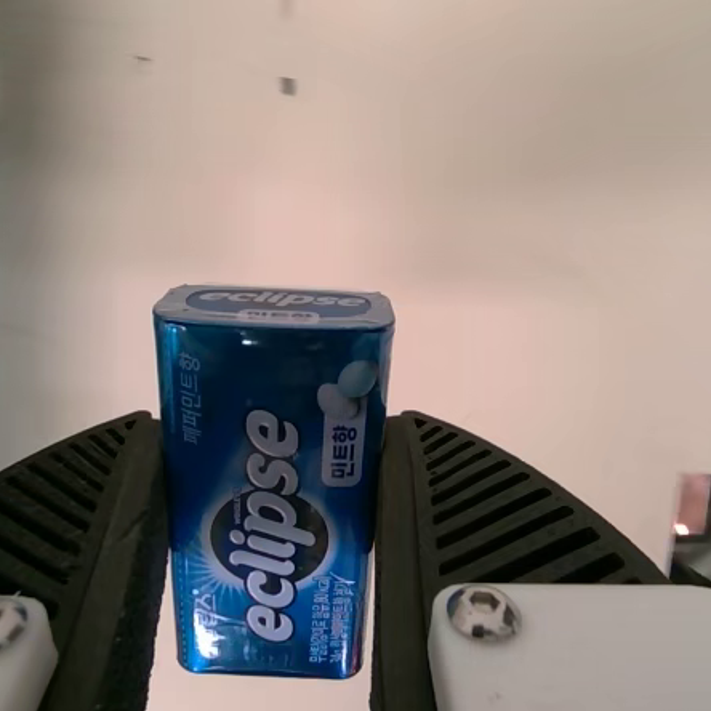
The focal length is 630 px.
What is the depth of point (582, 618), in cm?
6.6
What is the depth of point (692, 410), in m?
0.278
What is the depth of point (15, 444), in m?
0.260
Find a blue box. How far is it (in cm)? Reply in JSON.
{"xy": [273, 372], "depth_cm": 10.4}
